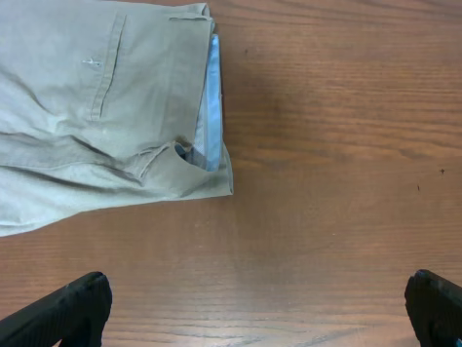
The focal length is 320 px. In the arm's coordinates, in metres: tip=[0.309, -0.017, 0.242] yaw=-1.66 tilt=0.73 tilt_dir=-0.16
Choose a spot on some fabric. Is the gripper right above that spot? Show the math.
Fabric: pixel (74, 125)
Spot straight below the gripper: (243, 271)
Gap right in the picture ≈ -0.189 m
Gap up in the picture ≈ 0.152 m
Picture right, in the arm's axes = (cos(yaw), sin(yaw)) = (cos(-1.66), sin(-1.66)) = (-0.089, -0.996)
Picture up, in the arm's axes = (-sin(yaw), cos(yaw)) = (0.996, -0.089)
Move = gap right × picture right + gap up × picture up = -0.189 × (-0.089, -0.996) + 0.152 × (0.996, -0.089) = (0.168, 0.175) m
Target = tip + move = (0.309, -0.017) + (0.168, 0.175) = (0.477, 0.158) m
Length of the move = √(0.168² + 0.175²) = 0.243 m
Lined up (within 0.02 m)? 0.243 ≥ 0.02, so no
